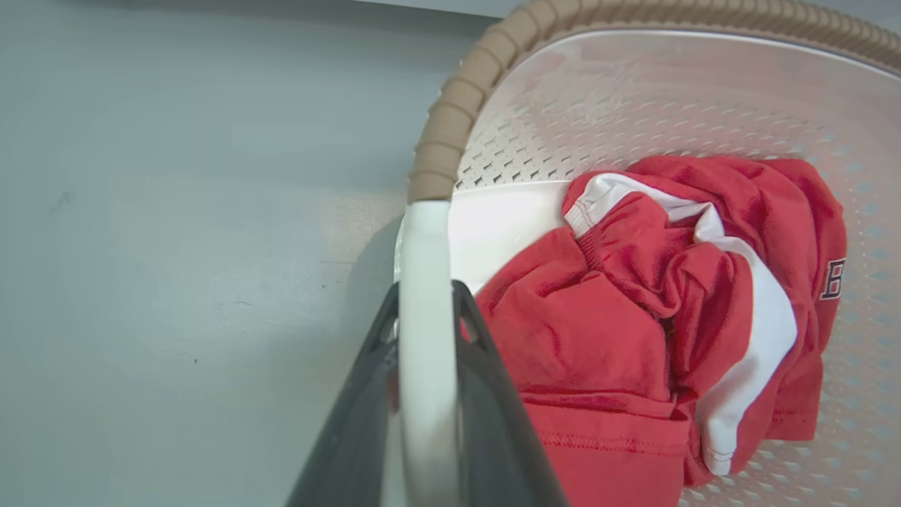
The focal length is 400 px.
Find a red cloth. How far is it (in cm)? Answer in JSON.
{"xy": [632, 309], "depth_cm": 19.0}
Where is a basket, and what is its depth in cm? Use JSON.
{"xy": [799, 88], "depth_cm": 16.4}
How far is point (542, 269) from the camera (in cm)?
20.3
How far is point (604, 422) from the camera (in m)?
0.174
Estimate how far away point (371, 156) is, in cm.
23.1
